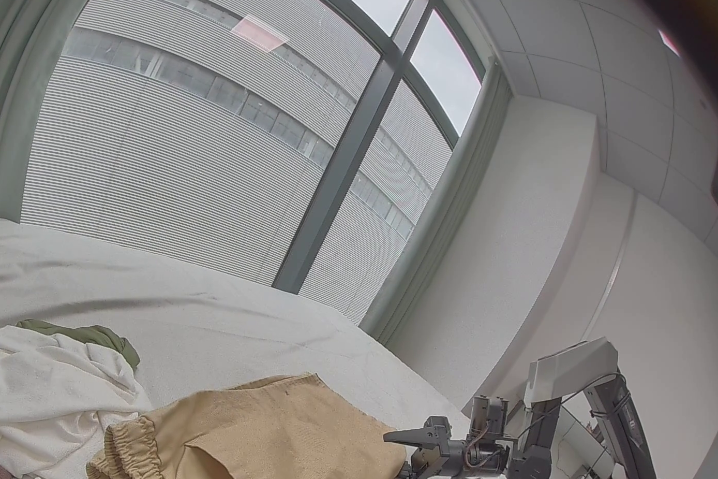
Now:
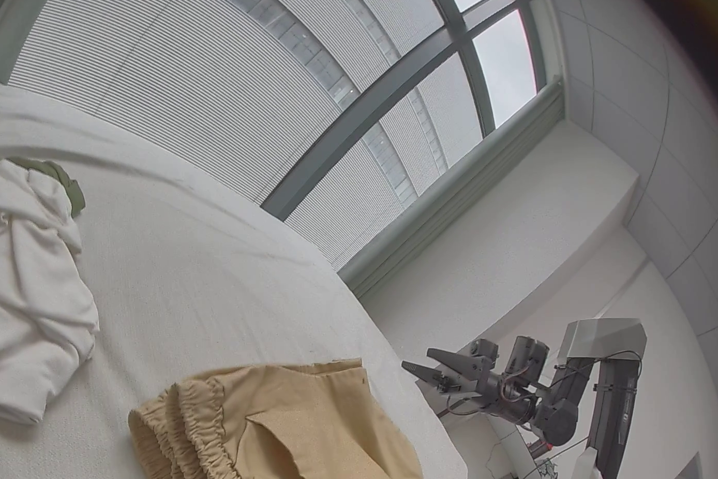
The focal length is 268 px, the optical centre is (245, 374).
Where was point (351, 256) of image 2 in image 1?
[369, 305]
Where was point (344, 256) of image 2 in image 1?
[362, 307]
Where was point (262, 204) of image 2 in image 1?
[274, 281]
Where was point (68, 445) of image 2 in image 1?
out of view
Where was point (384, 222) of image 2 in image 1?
[390, 263]
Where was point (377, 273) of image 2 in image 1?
[397, 313]
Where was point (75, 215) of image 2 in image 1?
[134, 372]
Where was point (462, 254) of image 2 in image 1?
[471, 267]
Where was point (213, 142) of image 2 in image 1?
[218, 238]
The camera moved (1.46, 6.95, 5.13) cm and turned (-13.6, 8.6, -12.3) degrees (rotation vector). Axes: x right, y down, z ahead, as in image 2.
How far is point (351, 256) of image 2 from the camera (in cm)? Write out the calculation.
Match in image 1: (369, 305)
Lens distortion: too large to triangulate
Depth by eye ~ 171.3 cm
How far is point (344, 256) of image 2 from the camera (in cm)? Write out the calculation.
Match in image 1: (362, 307)
Lens distortion: too large to triangulate
Depth by eye ~ 169.7 cm
